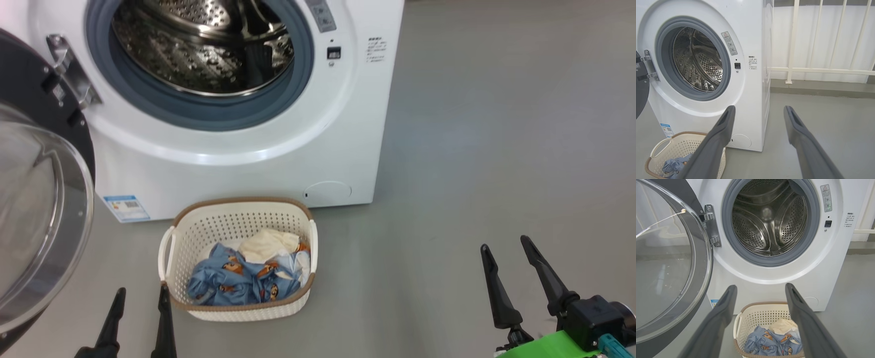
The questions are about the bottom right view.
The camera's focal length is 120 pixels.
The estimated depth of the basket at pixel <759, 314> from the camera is 0.56 m.
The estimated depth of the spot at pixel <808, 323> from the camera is 0.07 m.
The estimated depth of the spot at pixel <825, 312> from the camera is 0.61 m.
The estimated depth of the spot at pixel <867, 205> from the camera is 1.04 m.
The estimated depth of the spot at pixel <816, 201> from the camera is 0.36 m.
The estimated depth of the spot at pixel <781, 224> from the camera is 0.70 m.
